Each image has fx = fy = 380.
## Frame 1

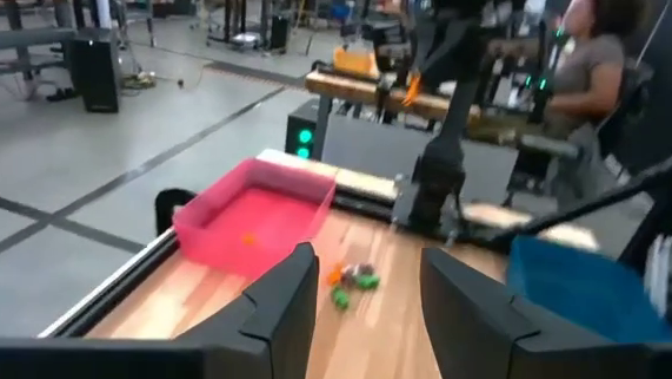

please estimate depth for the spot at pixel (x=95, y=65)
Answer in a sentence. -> The depth of the spot at pixel (x=95, y=65) is 3.09 metres.
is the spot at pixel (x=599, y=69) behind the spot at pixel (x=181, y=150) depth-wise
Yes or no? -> No
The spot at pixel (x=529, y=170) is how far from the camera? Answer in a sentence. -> The camera sees the spot at pixel (x=529, y=170) at a depth of 1.92 metres.
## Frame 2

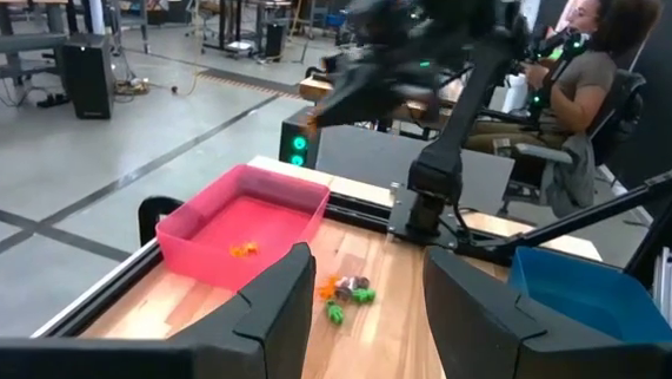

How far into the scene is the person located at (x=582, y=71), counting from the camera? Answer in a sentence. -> Judging by eye, the person located at (x=582, y=71) is 1.57 metres from the camera.
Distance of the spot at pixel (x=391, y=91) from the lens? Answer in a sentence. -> From where the picture was taken, the spot at pixel (x=391, y=91) is about 0.38 metres away.
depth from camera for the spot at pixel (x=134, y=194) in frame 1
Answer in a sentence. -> From where the picture was taken, the spot at pixel (x=134, y=194) in frame 1 is about 2.22 metres away.
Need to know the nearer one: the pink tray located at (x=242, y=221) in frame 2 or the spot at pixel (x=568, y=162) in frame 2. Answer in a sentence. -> Between the pink tray located at (x=242, y=221) in frame 2 and the spot at pixel (x=568, y=162) in frame 2, the one that comes first in depth is the pink tray located at (x=242, y=221) in frame 2.
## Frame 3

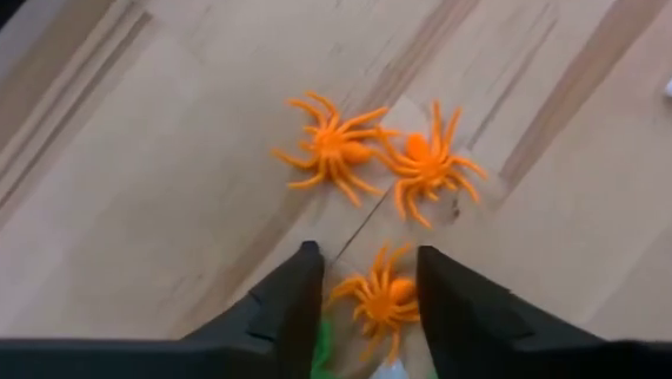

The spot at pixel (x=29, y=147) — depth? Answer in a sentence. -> The spot at pixel (x=29, y=147) is at a depth of 0.09 metres.
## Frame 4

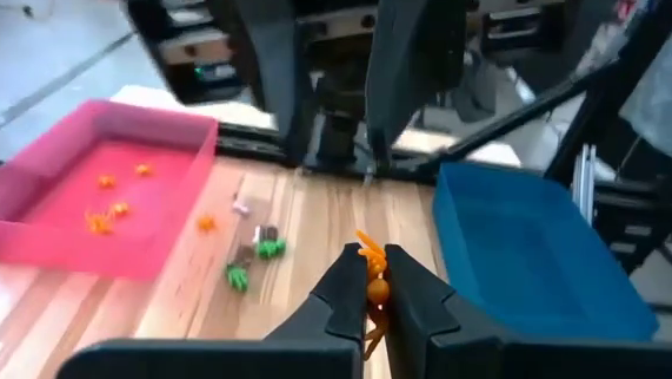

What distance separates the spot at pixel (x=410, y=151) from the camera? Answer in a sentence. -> The estimated depth of the spot at pixel (x=410, y=151) from the camera is 0.66 metres.
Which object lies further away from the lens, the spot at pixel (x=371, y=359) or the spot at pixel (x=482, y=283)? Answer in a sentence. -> Of the spot at pixel (x=371, y=359) and the spot at pixel (x=482, y=283), the more distant from the viewpoint is the spot at pixel (x=482, y=283).
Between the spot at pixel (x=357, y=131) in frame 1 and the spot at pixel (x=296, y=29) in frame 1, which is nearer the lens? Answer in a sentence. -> Of the spot at pixel (x=296, y=29) in frame 1 and the spot at pixel (x=357, y=131) in frame 1, the lower depth value goes to the spot at pixel (x=357, y=131) in frame 1.
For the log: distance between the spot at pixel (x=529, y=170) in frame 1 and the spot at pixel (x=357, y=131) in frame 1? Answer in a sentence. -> Measured point to point, the spot at pixel (x=529, y=170) in frame 1 and the spot at pixel (x=357, y=131) in frame 1 are 0.94 metres apart.
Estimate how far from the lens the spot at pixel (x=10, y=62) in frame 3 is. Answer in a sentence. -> In camera coordinates, the spot at pixel (x=10, y=62) in frame 3 has a depth of 0.09 metres.
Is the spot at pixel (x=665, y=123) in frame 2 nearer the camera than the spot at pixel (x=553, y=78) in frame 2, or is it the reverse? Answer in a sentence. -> From the camera's viewpoint, the closer of the spot at pixel (x=665, y=123) in frame 2 and the spot at pixel (x=553, y=78) in frame 2 is the spot at pixel (x=553, y=78) in frame 2.
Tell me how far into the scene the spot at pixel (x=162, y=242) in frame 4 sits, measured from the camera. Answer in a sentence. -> Judging by eye, the spot at pixel (x=162, y=242) in frame 4 is 0.39 metres from the camera.
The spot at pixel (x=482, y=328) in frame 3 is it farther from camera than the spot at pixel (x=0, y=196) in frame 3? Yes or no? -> No
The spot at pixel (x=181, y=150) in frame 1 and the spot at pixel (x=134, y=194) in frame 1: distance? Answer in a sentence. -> The vector from the spot at pixel (x=181, y=150) in frame 1 to the spot at pixel (x=134, y=194) in frame 1 has a length of 0.67 metres.
